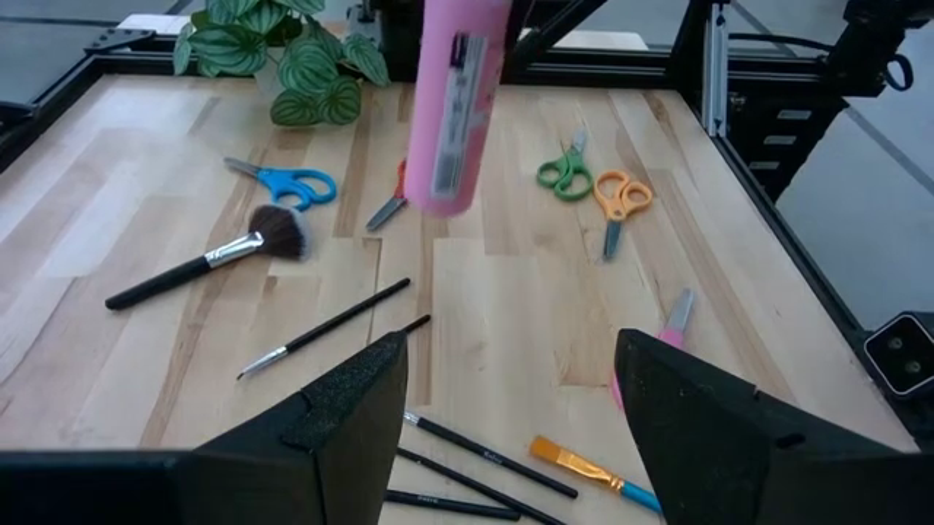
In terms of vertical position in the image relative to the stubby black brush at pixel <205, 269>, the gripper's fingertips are further down.
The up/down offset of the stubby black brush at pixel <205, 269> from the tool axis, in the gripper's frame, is 73 mm down.
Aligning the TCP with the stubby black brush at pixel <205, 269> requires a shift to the left.
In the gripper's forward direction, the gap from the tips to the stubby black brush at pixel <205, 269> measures 250 mm.
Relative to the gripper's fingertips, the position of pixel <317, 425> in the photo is lower.
